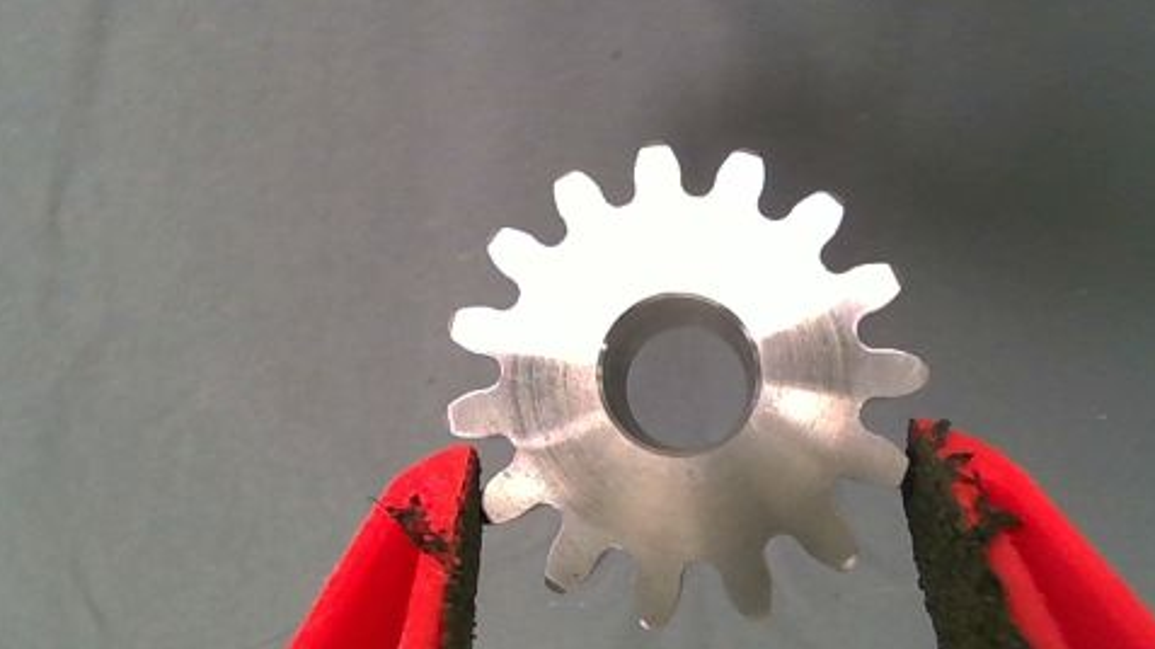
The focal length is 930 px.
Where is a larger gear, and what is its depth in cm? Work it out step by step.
Pixel: (638, 267)
Edges: (517, 304), (891, 486)
Span in pixels = sqrt((891 - 517)^2 + (486 - 304)^2) = 416 px
Real span: about 4.0 cm
Distance from the camera = focal length * real span / span in pixels = 930 * 4.0 / 416 = 8.9 cm
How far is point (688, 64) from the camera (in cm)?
17.2
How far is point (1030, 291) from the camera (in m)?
0.191
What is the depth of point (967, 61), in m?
0.173
